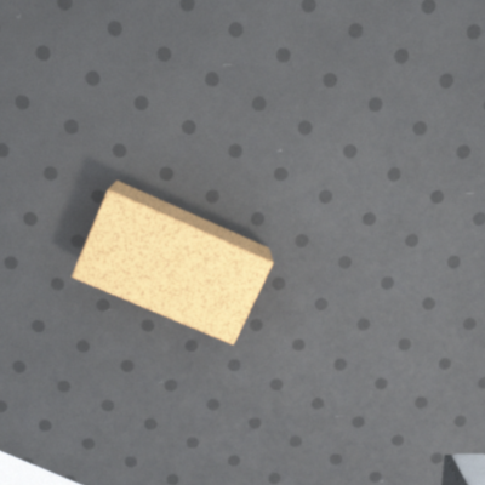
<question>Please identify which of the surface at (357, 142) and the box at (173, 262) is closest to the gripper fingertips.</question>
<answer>box at (173, 262)</answer>
